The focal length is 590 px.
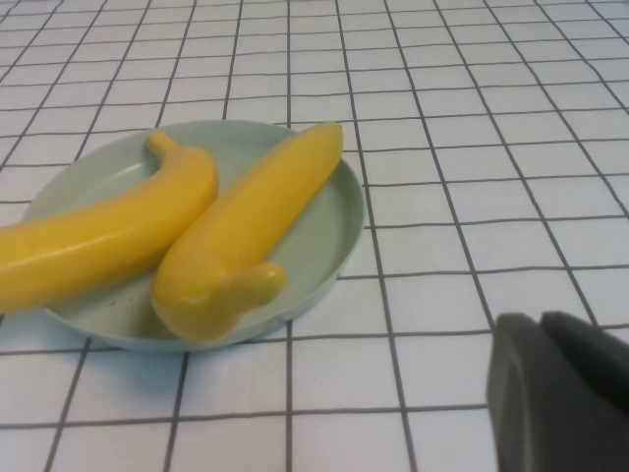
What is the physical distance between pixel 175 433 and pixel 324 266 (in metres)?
0.11

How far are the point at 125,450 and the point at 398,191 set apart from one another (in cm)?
21.9

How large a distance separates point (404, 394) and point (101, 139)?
29.3cm

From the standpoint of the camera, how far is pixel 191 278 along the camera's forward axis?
0.793 feet

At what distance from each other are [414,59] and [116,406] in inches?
15.19

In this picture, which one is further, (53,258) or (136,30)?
(136,30)

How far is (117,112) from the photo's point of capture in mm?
461

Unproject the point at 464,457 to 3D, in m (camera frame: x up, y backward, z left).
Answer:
(-0.084, -0.240, -0.061)

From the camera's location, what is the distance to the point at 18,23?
1.974ft

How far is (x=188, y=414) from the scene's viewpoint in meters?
0.26

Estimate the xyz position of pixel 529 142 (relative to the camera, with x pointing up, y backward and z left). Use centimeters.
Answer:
(7.4, -41.5, -15.0)

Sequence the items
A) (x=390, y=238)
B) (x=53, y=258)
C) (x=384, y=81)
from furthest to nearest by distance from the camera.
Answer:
(x=384, y=81) → (x=390, y=238) → (x=53, y=258)

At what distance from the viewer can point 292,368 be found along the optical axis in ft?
0.91

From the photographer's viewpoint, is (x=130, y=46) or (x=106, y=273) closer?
(x=106, y=273)

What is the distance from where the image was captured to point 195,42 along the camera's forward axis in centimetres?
55.3

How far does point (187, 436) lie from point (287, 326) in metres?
0.07

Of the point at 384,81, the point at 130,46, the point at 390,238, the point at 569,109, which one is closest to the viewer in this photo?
the point at 390,238

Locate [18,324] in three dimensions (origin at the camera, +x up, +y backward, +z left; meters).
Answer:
(-0.038, -0.303, 0.148)

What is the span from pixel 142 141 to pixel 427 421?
255 millimetres

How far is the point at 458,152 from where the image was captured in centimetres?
40.7

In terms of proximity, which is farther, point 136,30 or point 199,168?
point 136,30

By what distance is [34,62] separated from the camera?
531 mm

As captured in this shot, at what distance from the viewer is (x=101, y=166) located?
0.38 meters
